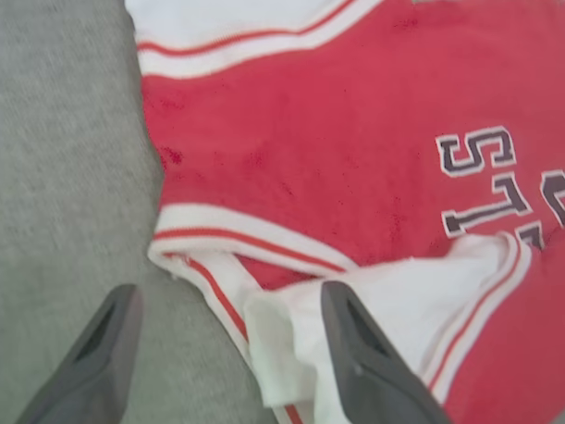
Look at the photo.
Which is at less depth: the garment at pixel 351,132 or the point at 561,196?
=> The garment at pixel 351,132.
